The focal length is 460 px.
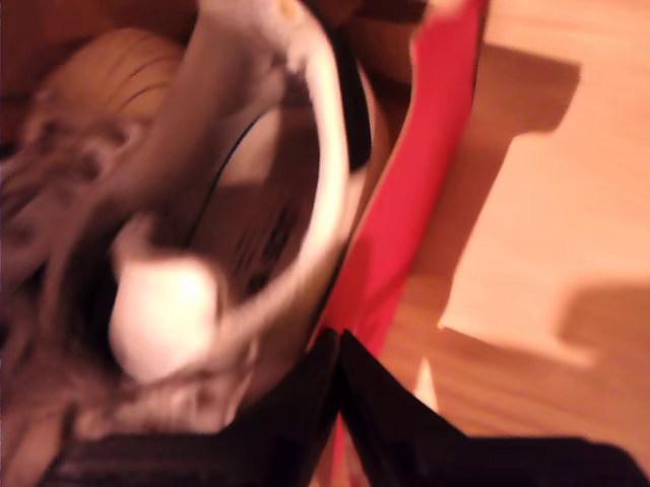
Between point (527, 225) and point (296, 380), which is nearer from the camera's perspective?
point (296, 380)

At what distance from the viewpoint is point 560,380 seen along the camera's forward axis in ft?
0.594

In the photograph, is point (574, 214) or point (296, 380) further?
point (574, 214)

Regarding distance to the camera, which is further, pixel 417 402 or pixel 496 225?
pixel 496 225

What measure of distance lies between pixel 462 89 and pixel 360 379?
0.423ft

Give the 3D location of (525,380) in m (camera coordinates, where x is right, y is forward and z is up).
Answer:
(0.077, 0.184, -0.055)

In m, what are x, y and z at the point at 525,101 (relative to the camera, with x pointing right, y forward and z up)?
(0.091, 0.217, 0.066)

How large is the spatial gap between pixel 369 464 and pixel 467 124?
0.571 feet

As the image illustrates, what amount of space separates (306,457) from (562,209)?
0.168 m

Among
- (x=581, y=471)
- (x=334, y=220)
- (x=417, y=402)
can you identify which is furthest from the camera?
(x=334, y=220)

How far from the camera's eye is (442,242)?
0.207 m

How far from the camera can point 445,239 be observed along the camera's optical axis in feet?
0.679

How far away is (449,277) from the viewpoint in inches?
7.95

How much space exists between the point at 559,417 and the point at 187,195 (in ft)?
0.580

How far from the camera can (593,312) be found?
0.185 metres

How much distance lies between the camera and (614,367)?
0.584 feet

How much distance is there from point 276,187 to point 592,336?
143 millimetres

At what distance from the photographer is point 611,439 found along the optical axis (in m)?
0.171

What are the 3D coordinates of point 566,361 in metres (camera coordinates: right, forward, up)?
(0.092, 0.183, -0.047)

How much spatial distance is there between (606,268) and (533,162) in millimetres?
55

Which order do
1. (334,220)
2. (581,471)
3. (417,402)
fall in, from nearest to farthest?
(581,471)
(417,402)
(334,220)

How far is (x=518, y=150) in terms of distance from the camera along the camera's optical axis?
211mm

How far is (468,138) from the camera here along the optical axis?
21.8 cm
